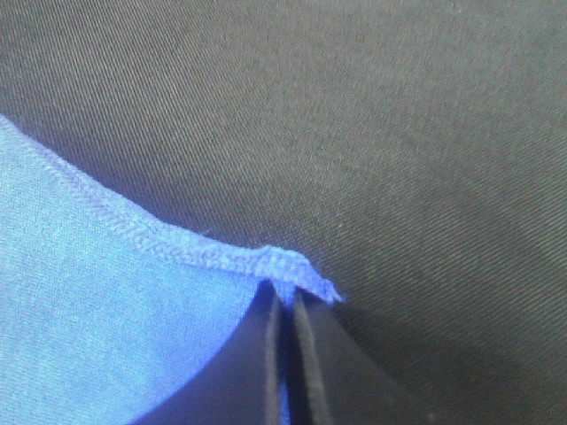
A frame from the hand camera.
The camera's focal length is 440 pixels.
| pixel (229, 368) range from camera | 8 centimetres. |
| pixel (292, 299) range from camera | 10 centimetres. |
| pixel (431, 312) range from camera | 11 centimetres. |
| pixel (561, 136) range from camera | 14 centimetres. |
